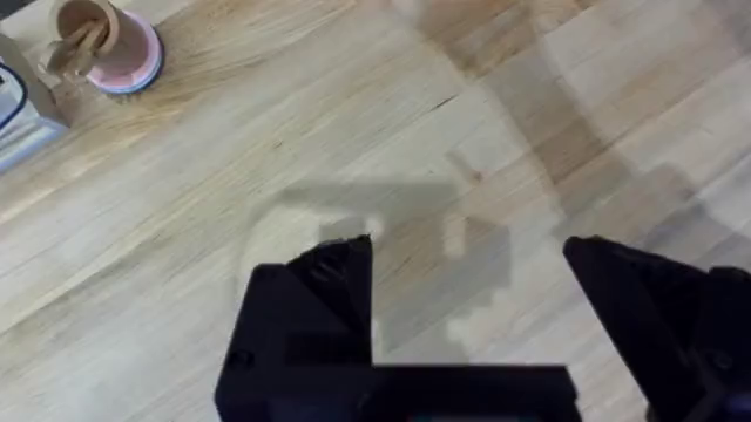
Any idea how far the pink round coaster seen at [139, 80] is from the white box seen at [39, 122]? Around 96mm, point to point.
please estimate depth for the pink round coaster Its depth is about 422mm.
